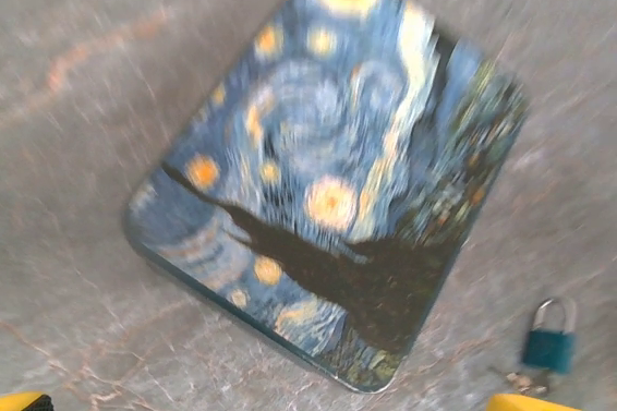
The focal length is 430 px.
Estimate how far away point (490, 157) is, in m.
0.201
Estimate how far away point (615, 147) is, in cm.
31.3
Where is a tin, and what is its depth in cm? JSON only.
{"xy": [334, 189], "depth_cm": 18.2}
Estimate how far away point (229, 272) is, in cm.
16.8
